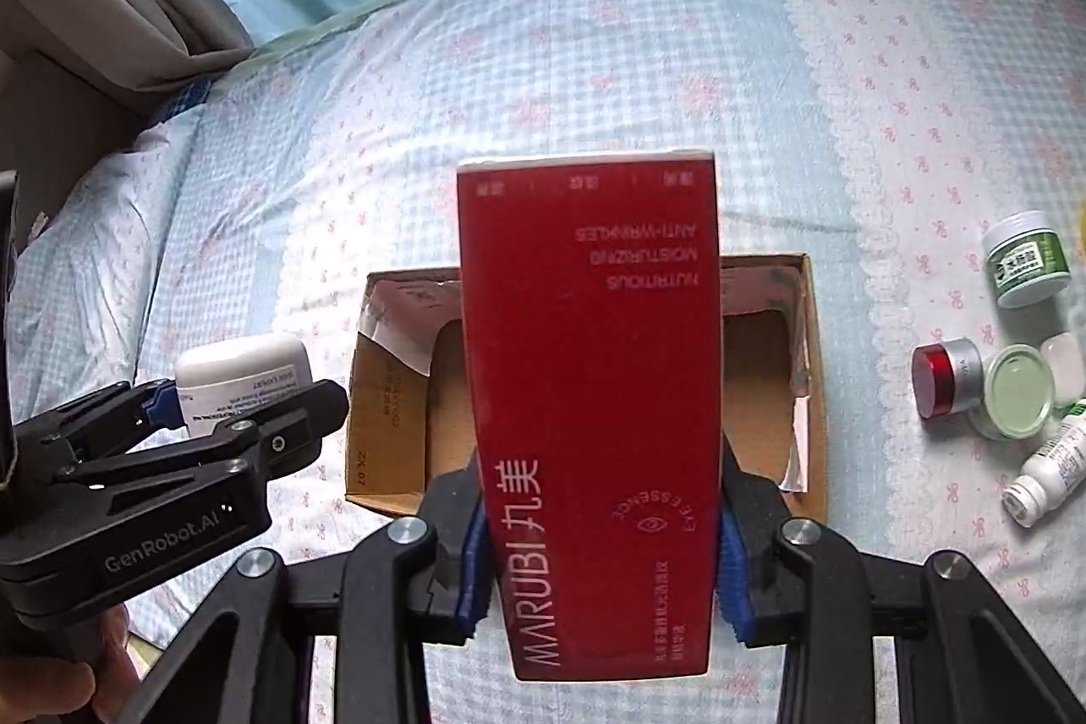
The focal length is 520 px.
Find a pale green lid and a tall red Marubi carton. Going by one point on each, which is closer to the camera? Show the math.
Pale green lid: pixel (1018, 404), depth ≈ 27.4 cm
Tall red Marubi carton: pixel (591, 400), depth ≈ 7.9 cm
Comparison: 7.9 < 27.4
Closer: tall red Marubi carton
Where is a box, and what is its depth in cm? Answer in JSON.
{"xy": [815, 366], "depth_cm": 26.9}
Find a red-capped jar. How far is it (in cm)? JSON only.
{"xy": [946, 379], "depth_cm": 29.0}
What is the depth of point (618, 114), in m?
0.466
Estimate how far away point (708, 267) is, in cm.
7.7
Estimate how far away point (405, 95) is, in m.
0.559
